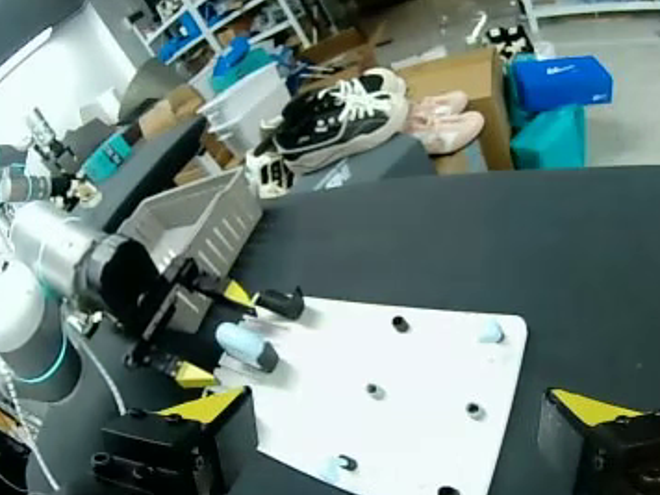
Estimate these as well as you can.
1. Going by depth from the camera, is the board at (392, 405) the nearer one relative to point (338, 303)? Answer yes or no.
Yes
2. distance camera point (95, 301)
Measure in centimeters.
33.9
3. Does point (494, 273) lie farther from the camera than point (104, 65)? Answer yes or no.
No
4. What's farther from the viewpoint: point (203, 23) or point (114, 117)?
point (114, 117)
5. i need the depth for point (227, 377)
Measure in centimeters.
38.5
